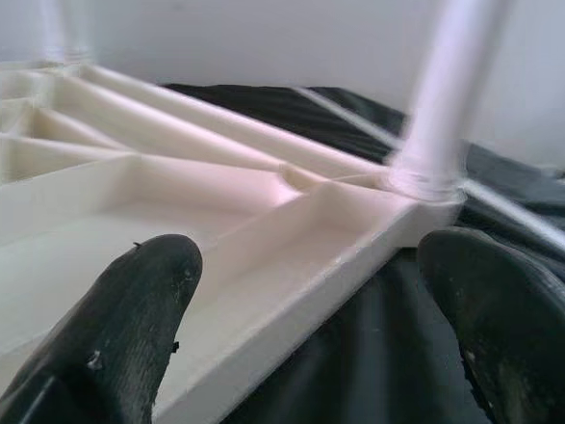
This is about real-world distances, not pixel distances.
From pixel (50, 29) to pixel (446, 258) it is 59 cm.
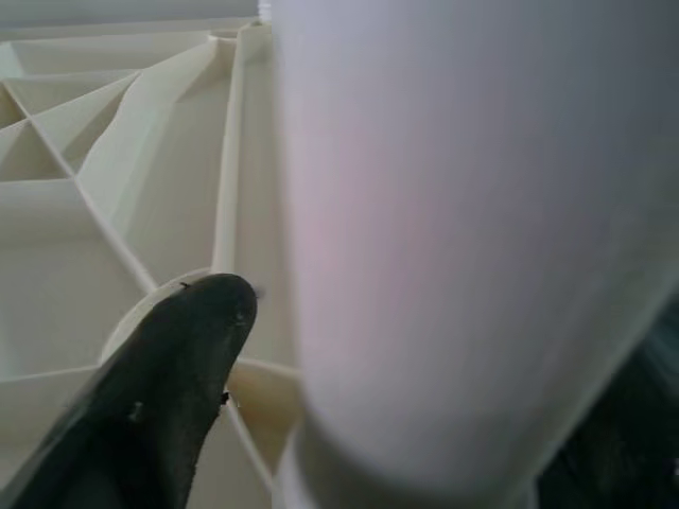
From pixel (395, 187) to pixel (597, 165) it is 3 cm.
